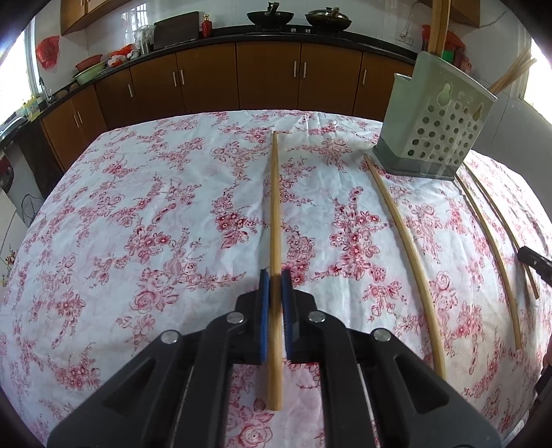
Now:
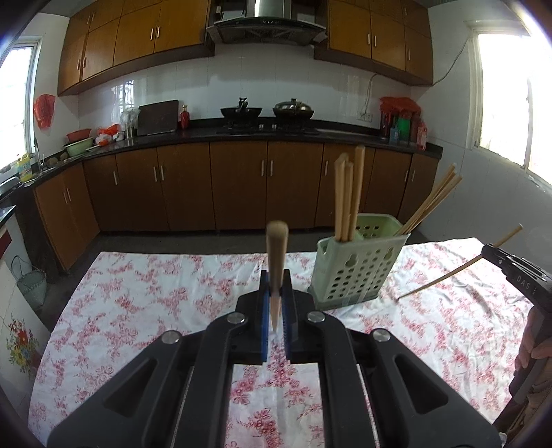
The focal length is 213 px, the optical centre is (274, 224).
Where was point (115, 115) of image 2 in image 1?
[128, 37]
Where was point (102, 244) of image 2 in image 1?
hidden
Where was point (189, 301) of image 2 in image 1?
[204, 150]
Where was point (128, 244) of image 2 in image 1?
hidden
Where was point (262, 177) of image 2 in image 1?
[294, 79]
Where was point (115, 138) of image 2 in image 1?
[129, 57]
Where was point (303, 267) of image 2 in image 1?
[362, 128]
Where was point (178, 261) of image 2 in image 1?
[195, 118]
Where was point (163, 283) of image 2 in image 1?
[170, 139]
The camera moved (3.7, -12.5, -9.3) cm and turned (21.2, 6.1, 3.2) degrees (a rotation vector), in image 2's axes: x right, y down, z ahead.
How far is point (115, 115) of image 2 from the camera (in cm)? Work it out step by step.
Match in image 1: (128, 37)
Lens distortion: too large to triangulate
Depth ~ 147.8 cm
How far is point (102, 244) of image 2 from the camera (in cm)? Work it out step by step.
Match in image 1: hidden, so can't triangulate
Depth ~ 139.1 cm
